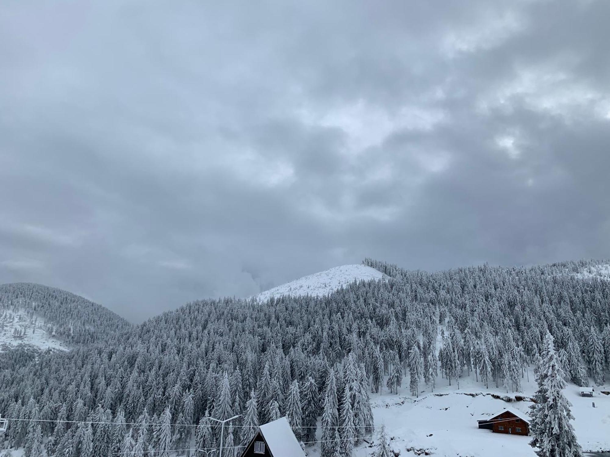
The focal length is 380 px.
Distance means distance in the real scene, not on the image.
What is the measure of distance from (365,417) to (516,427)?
29.1 m

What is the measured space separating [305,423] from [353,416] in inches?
522

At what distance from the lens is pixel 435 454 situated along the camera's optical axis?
6594 centimetres

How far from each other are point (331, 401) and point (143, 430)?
39.7 m

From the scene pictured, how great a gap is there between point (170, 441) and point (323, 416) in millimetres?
32050

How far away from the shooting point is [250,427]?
7144cm

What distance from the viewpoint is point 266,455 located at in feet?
152

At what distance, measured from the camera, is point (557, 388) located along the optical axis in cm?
3553

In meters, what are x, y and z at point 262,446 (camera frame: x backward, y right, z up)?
(-46.72, -5.16, -26.70)

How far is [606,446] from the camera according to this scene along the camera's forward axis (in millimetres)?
69562

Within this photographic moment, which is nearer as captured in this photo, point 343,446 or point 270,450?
point 270,450

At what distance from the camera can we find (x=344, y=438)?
67.2 meters

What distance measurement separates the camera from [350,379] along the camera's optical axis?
7600 cm

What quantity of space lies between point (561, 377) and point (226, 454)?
61.1 m

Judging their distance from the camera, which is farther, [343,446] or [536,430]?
[343,446]

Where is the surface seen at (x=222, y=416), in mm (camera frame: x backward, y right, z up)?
(-79625, -17119, -39225)

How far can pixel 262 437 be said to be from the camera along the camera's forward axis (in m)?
46.6

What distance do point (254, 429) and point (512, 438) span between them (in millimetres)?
47911

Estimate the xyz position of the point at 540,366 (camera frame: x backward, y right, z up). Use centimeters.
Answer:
(-3688, 2270, -1334)

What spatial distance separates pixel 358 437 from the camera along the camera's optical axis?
243 feet

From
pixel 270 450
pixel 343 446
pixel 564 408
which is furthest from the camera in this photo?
pixel 343 446

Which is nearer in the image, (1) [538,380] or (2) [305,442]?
(1) [538,380]

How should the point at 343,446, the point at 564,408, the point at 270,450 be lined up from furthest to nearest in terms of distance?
the point at 343,446, the point at 270,450, the point at 564,408
